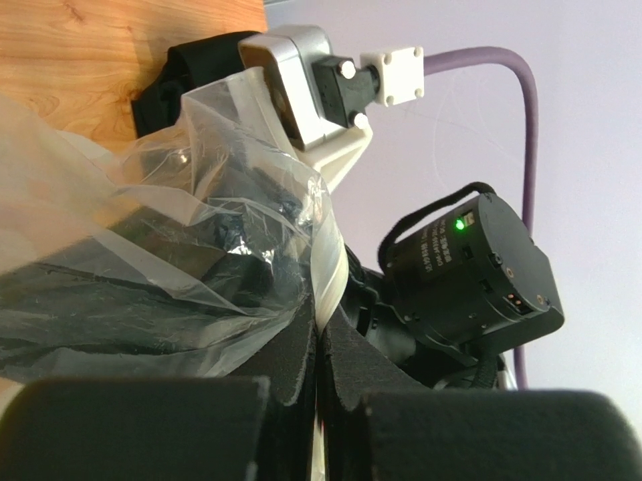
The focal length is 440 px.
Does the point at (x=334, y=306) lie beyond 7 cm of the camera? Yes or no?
yes
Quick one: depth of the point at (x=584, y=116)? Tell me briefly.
The depth at the point at (x=584, y=116) is 64.7 cm.
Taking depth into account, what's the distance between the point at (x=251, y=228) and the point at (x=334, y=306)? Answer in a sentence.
The point at (x=251, y=228) and the point at (x=334, y=306) are 4.1 cm apart.
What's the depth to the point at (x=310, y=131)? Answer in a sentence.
In this image, the depth of the point at (x=310, y=131) is roughly 16.2 cm.
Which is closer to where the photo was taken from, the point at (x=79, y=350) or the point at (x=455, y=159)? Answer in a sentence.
Between the point at (x=79, y=350) and the point at (x=455, y=159), the one closer to the camera is the point at (x=79, y=350).
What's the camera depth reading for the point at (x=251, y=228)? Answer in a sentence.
Looking through the camera, the point at (x=251, y=228) is about 14.8 cm away.
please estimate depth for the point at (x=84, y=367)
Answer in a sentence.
Relative to the camera, the point at (x=84, y=367) sits at a depth of 15.1 cm.
